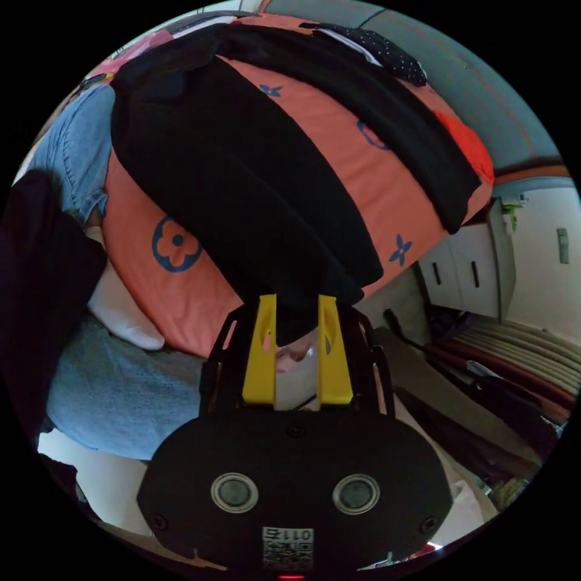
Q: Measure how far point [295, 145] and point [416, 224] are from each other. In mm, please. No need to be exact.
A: 213 millimetres.
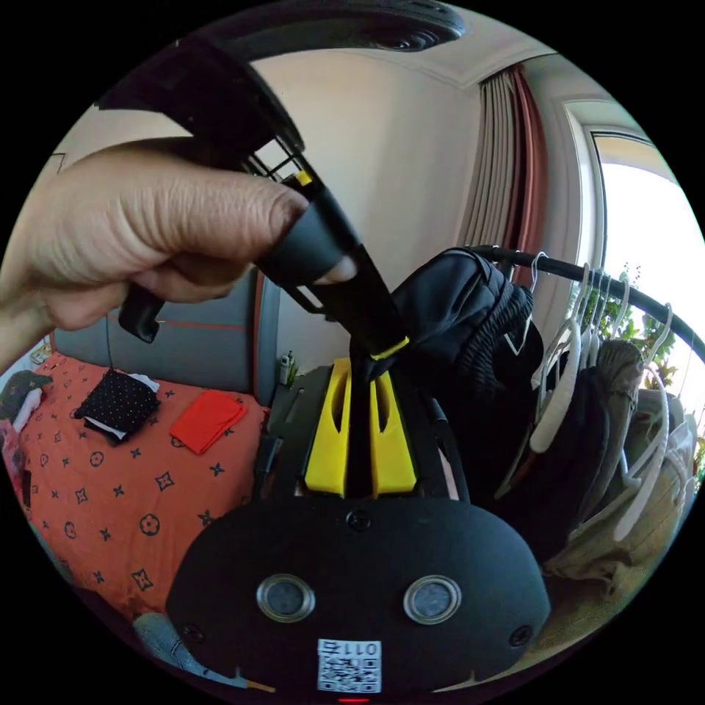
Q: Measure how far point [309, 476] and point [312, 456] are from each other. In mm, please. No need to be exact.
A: 8 millimetres.
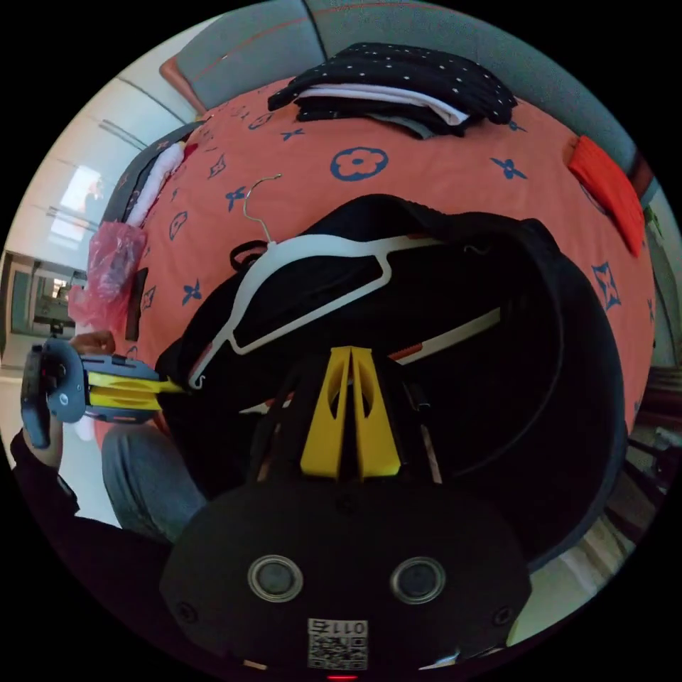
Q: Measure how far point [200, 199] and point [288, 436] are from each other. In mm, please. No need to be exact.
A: 460 millimetres.
